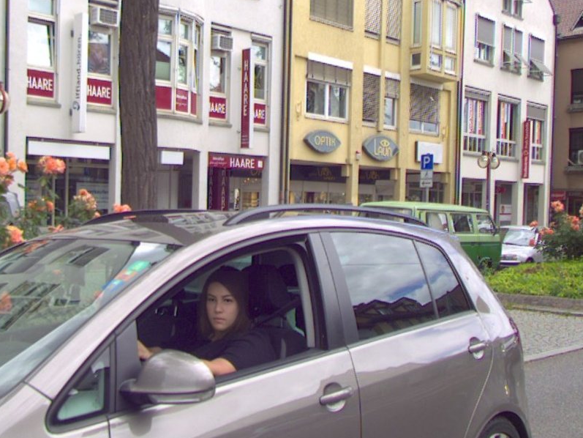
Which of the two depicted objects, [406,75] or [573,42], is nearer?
[406,75]

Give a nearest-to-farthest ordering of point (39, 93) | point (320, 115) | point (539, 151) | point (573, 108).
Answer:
point (39, 93)
point (320, 115)
point (539, 151)
point (573, 108)

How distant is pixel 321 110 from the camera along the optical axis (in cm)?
2655

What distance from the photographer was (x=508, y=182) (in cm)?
3923

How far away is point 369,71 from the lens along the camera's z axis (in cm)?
2866

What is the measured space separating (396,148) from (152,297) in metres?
26.6

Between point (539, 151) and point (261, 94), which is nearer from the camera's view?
point (261, 94)

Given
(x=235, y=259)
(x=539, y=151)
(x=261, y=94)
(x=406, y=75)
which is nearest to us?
(x=235, y=259)

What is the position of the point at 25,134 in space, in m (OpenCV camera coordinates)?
(-6.73, -2.06, 17.63)

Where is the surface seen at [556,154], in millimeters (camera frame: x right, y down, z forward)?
(14994, -3594, 44237)

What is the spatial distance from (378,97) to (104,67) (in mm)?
12736

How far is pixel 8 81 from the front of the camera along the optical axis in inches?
674

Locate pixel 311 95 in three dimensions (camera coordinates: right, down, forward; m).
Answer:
(0.69, -4.71, 29.18)

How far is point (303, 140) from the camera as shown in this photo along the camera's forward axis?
25.8 m

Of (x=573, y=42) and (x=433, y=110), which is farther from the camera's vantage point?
(x=573, y=42)

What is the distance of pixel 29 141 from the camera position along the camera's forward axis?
17.8 metres

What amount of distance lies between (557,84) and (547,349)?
37.8m

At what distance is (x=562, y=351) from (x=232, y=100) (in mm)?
15688

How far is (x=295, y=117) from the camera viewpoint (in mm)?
25447

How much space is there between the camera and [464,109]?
33.7 metres

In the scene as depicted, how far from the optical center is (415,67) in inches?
1199

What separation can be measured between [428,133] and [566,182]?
15.8 metres

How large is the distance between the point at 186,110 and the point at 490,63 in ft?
62.8
